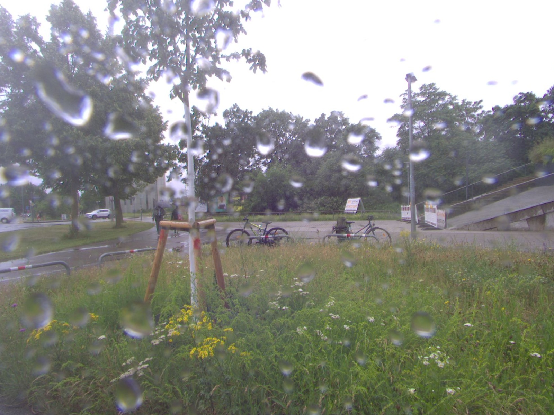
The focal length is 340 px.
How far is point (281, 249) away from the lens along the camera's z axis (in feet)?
25.0

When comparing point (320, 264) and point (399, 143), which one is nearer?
point (320, 264)

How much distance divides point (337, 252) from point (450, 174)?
37.9 meters

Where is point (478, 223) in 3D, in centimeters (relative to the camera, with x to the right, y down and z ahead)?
(858, 64, 1436)

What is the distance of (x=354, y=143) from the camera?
43.7m

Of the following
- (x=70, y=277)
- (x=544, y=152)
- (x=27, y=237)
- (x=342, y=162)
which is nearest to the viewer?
(x=70, y=277)

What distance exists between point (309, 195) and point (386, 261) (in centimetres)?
3721

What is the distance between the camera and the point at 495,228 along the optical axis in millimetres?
14074

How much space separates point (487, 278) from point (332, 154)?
42907 millimetres

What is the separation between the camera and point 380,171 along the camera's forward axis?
4106cm

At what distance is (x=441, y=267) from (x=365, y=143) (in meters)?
41.0

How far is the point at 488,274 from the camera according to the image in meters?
4.82

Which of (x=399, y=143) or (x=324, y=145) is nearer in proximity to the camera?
(x=399, y=143)

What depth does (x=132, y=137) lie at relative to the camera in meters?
18.0

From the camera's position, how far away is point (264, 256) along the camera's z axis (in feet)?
24.9

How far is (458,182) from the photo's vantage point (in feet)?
121

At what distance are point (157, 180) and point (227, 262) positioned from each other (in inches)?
980

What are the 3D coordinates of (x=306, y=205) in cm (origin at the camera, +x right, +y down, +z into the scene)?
(361, -25, 4103)

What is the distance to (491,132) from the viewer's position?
36.1 m

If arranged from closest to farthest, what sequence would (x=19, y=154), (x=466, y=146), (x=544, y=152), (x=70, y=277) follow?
(x=70, y=277) < (x=19, y=154) < (x=544, y=152) < (x=466, y=146)

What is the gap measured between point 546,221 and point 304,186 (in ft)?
104

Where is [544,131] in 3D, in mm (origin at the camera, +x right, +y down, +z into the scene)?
(27210, -7385, 34306)

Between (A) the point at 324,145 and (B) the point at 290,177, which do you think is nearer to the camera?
(B) the point at 290,177
